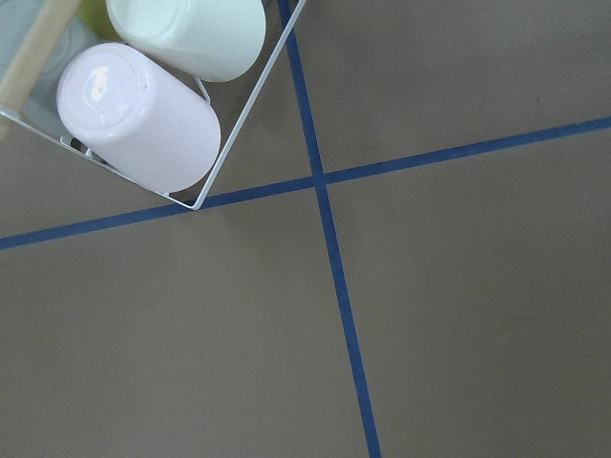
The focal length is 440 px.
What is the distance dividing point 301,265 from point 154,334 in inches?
5.63

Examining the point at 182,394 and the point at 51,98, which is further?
the point at 182,394

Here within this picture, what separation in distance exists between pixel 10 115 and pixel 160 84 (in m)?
0.077

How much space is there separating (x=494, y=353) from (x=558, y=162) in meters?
0.177

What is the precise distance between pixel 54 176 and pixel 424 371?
0.372m

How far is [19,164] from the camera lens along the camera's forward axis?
1.322 ft

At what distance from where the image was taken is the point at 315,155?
15.66 inches

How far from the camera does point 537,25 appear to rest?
40.0cm

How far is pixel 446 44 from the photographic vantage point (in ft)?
1.315

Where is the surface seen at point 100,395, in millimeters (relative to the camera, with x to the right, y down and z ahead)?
(-180, 144, 389)

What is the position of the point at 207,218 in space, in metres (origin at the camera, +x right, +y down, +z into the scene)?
(-0.088, -0.011, 0.396)

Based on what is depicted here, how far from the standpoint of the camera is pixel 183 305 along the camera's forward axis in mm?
392

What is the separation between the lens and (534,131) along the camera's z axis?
39.5 centimetres

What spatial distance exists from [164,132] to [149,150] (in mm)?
14

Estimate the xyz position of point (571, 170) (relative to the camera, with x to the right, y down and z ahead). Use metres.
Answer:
(0.235, -0.054, 0.392)

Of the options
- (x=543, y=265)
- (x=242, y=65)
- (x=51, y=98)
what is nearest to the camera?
(x=51, y=98)

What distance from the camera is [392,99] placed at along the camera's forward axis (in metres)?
0.399

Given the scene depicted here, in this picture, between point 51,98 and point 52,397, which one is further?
point 52,397

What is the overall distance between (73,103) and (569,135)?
39.1cm

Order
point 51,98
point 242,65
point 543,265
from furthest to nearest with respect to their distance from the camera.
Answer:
point 543,265 → point 242,65 → point 51,98

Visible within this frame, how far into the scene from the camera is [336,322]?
1.275 feet

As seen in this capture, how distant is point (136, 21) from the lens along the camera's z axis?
0.817 feet
